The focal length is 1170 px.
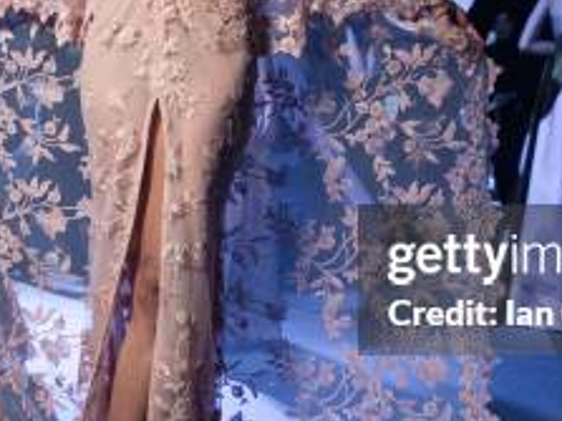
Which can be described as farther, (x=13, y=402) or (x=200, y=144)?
(x=13, y=402)

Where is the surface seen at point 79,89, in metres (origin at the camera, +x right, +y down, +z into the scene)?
(-0.38, -0.23, 2.17)

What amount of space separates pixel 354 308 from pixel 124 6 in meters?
0.74

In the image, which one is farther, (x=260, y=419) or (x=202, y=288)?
(x=260, y=419)

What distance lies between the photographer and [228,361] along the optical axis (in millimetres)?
2349

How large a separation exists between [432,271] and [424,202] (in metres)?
0.14

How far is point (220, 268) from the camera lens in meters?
2.18

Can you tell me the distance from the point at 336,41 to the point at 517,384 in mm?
1756

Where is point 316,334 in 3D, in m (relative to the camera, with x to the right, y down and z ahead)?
(0.07, 0.24, 2.30)

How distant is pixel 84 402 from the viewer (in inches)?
86.2

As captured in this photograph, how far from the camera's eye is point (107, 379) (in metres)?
2.17

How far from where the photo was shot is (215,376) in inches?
88.9

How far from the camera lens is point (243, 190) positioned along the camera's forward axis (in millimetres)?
2337

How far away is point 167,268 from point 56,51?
59 centimetres

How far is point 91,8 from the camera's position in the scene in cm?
208

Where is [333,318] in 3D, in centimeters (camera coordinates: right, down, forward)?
(10, 21, 229)

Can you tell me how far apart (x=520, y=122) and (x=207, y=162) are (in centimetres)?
561

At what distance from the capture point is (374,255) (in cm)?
235

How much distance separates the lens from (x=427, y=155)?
7.54 ft

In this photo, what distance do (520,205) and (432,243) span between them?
98.5 inches
